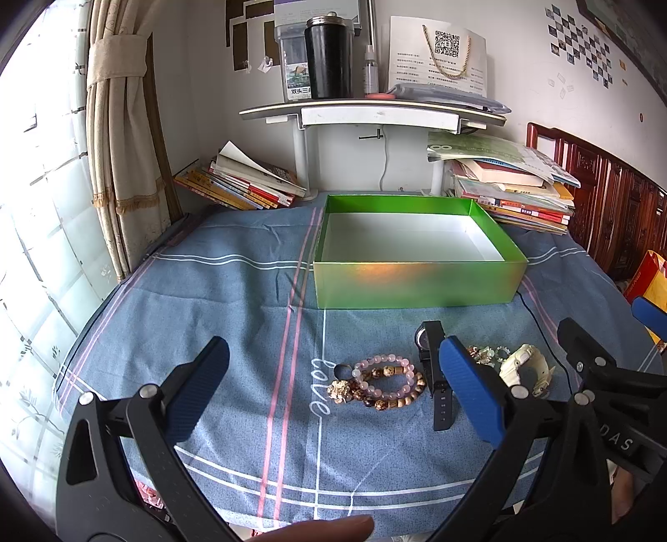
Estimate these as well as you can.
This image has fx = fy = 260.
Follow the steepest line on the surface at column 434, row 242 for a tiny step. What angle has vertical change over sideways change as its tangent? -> 2°
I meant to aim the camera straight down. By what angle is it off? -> 52°
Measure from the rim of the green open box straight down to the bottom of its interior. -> 7.0 centimeters
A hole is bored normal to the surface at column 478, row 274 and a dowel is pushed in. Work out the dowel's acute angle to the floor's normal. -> 89°
